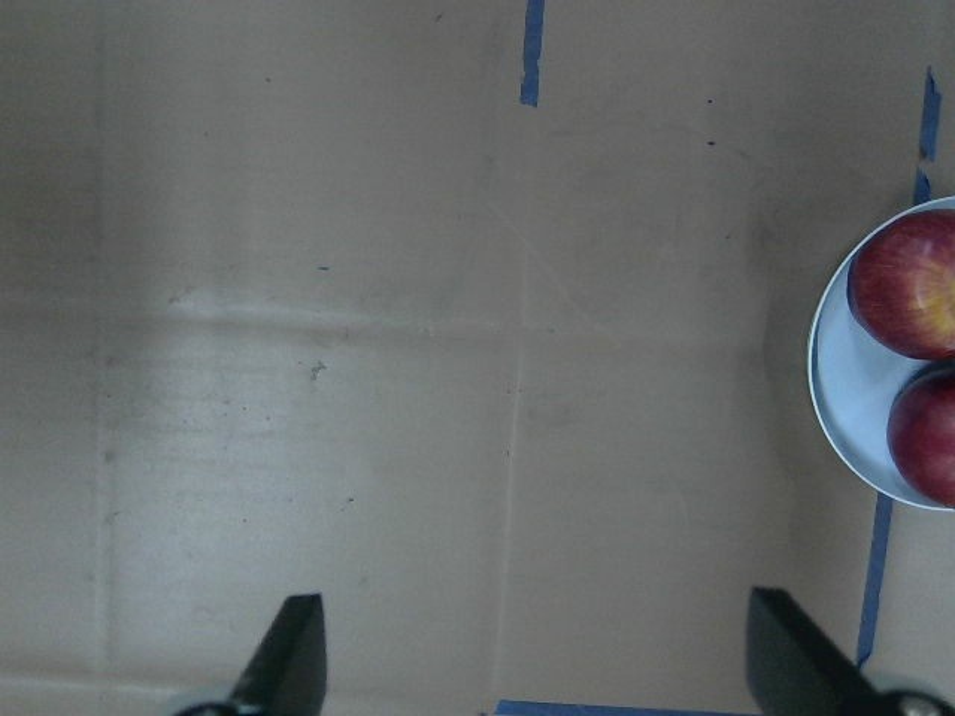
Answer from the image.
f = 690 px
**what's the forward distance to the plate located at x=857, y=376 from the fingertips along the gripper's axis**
Approx. 247 mm.

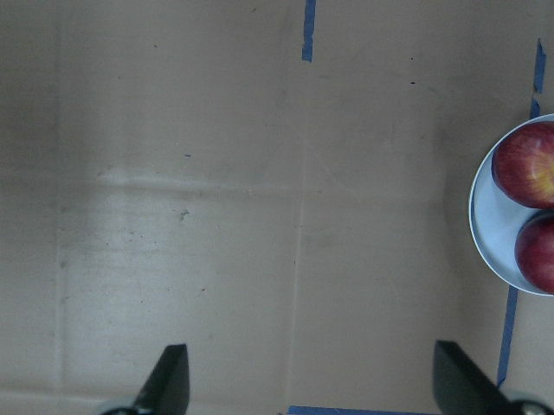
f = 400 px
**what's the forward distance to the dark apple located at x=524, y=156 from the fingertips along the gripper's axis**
Approx. 192 mm.

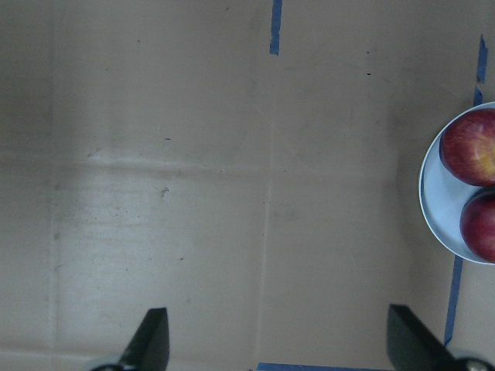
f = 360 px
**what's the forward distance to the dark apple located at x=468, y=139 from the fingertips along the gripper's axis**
Approx. 192 mm.

